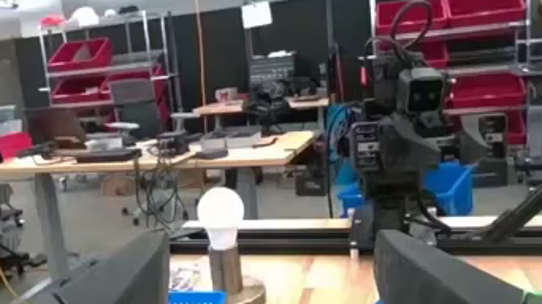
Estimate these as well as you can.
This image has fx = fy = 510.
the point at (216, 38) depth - 4.67 m
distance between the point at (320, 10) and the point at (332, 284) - 4.06 m
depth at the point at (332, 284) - 0.69 m
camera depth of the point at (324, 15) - 4.49 m
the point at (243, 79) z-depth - 4.60 m
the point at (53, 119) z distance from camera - 2.75 m
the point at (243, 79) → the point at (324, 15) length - 0.89 m
